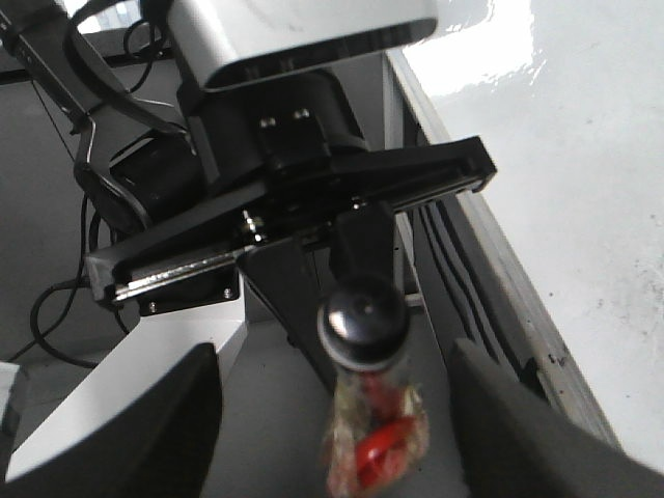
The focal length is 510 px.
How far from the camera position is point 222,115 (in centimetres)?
18.2

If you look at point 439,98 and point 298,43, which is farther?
point 439,98

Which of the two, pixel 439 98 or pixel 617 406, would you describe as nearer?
pixel 617 406

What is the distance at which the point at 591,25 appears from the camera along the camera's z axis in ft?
1.24

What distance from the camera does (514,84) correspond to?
0.43 metres

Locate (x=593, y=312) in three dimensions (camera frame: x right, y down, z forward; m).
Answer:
(0.148, 0.043, 0.295)

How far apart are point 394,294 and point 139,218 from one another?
1.052 ft

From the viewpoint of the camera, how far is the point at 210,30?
0.12 meters

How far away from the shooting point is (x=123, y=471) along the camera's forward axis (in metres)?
0.07

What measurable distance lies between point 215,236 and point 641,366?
225 mm

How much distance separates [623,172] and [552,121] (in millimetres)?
81

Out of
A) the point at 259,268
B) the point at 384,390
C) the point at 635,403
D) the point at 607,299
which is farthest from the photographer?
the point at 607,299

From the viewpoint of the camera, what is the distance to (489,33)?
48.9 centimetres

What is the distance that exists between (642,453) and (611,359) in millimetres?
49

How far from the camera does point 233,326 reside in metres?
0.47

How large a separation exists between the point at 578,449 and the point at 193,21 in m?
0.12

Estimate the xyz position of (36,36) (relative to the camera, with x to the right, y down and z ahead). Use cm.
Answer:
(-21.3, -14.3, 36.5)

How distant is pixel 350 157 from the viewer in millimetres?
186

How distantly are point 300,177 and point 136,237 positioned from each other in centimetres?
6.2

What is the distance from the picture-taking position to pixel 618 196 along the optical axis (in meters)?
0.31

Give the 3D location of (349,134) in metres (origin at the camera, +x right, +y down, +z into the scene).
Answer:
(0.005, -0.038, 0.187)

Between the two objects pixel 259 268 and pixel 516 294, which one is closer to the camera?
pixel 259 268

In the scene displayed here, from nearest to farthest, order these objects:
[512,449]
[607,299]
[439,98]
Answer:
1. [512,449]
2. [607,299]
3. [439,98]
